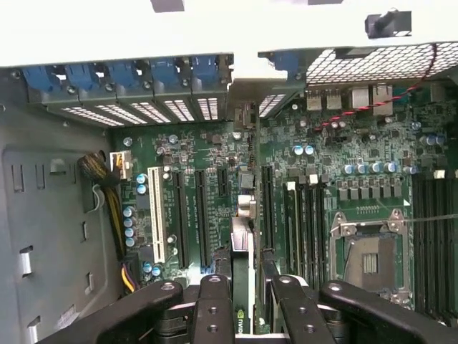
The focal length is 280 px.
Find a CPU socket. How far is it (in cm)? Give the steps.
Position in the image: (372, 254)
Endpoints: (330, 258), (409, 255)
Size in pixels = √((409 - 330)² + (258 - 255)²) = 79 px
Real size ≈ 7.8 cm
Depth = focal length · real size / size in pixels = 280 · 7.8 / 79 = 27.6 cm
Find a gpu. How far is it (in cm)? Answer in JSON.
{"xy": [243, 243], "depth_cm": 14.3}
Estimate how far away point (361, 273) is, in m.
0.269
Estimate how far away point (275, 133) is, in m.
0.263
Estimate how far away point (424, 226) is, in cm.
26.8
